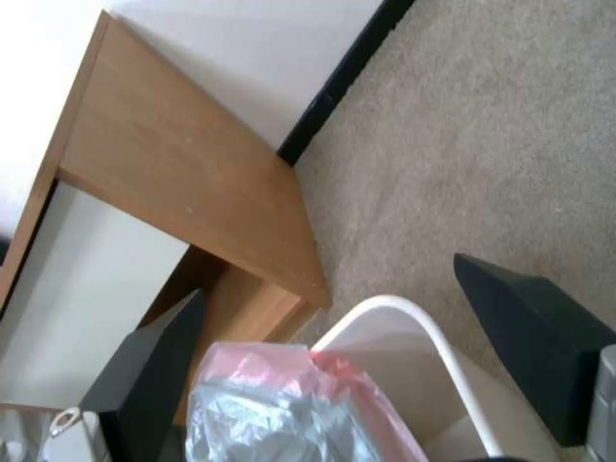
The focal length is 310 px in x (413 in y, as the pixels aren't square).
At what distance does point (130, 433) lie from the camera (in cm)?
7.5

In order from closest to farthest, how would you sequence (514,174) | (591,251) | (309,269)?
(591,251)
(514,174)
(309,269)

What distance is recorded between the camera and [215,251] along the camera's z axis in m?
0.417

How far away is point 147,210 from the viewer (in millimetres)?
359

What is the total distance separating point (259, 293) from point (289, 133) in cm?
28.9

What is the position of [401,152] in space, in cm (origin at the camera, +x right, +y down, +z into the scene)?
(16.4, -10.5, 55.4)

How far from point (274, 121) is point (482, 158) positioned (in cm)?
42.5

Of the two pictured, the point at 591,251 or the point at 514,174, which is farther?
the point at 514,174

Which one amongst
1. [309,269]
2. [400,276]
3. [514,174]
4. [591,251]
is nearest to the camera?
[591,251]

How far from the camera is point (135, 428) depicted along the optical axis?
0.077m

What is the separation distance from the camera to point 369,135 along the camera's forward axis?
0.617m

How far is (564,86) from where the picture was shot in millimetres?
401

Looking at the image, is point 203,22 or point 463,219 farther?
point 203,22

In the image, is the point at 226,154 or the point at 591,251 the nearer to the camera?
the point at 591,251

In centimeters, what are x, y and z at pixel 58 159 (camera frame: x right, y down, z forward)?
(-24.6, -5.3, 30.3)

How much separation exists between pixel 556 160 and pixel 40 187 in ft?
1.865

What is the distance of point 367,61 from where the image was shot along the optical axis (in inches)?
26.34

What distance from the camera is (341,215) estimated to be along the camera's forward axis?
61.4 centimetres

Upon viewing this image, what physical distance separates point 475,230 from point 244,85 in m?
0.470

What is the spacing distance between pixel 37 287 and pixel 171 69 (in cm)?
34.1

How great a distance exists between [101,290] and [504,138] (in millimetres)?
565

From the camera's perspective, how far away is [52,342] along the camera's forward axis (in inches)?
16.64

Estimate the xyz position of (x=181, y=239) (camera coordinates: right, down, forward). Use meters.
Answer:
(-0.158, 0.007, 0.388)
